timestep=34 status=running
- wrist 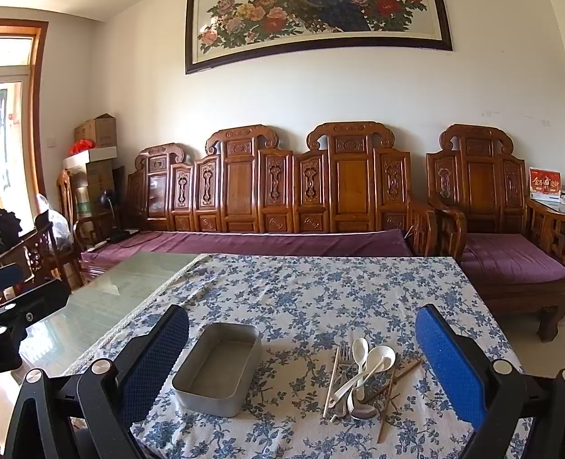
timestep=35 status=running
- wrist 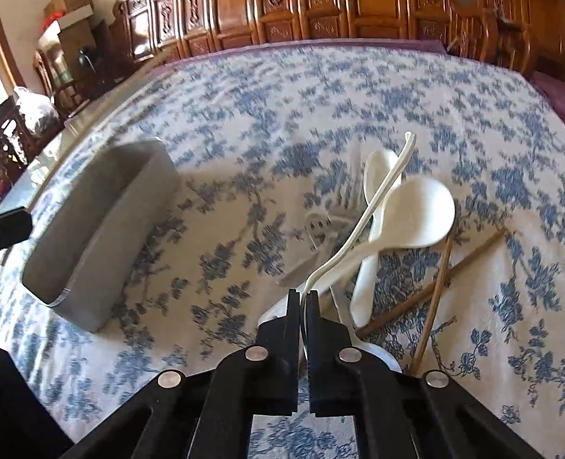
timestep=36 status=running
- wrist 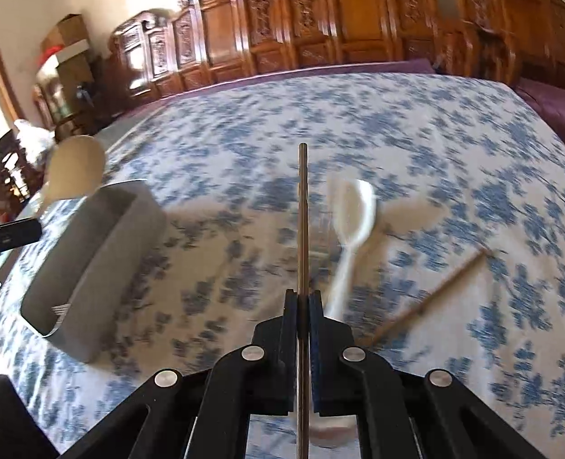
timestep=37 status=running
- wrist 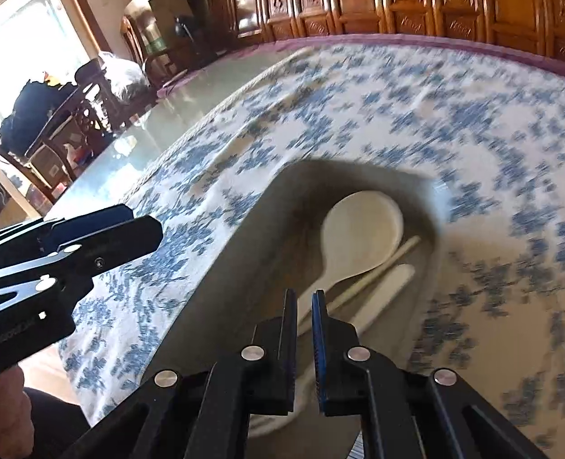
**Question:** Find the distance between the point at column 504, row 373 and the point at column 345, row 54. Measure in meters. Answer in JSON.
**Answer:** {"value_m": 0.61}

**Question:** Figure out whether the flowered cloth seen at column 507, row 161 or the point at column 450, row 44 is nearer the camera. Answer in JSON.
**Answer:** {"value": "flowered cloth seen at column 507, row 161"}

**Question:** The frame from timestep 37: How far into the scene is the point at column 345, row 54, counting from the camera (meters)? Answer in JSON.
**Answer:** {"value_m": 0.50}

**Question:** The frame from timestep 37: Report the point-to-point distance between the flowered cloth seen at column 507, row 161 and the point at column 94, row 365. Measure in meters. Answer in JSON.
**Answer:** {"value_m": 0.46}

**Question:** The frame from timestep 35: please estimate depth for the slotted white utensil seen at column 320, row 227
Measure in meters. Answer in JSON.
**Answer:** {"value_m": 0.22}

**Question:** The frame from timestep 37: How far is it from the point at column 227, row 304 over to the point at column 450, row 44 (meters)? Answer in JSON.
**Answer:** {"value_m": 1.14}

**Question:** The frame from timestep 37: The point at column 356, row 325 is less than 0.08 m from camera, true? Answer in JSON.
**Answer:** {"value": false}

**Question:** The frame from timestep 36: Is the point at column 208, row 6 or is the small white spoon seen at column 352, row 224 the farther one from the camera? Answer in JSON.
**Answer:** {"value": "point at column 208, row 6"}

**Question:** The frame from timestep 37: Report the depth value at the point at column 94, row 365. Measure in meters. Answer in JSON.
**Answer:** {"value_m": 0.21}

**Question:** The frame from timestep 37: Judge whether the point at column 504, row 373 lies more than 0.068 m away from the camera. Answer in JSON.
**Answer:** {"value": true}

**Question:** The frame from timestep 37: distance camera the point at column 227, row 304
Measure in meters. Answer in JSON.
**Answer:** {"value_m": 0.18}

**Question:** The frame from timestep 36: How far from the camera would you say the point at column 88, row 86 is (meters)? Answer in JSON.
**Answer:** {"value_m": 1.39}

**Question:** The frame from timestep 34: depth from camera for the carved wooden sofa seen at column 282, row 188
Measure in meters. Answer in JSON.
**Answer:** {"value_m": 1.69}

